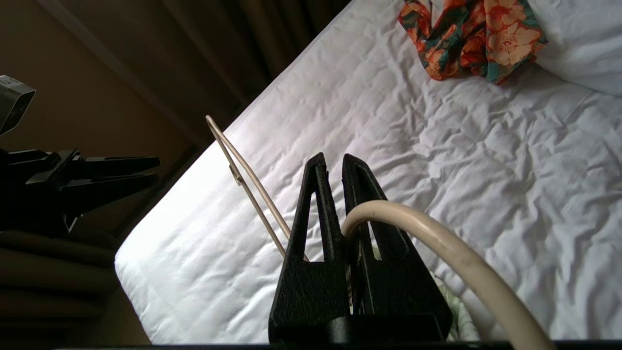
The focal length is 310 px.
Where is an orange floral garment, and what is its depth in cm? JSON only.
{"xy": [484, 38], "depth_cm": 67.7}
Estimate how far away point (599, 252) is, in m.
0.523
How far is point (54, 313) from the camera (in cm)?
130.1
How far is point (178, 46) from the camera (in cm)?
148.3
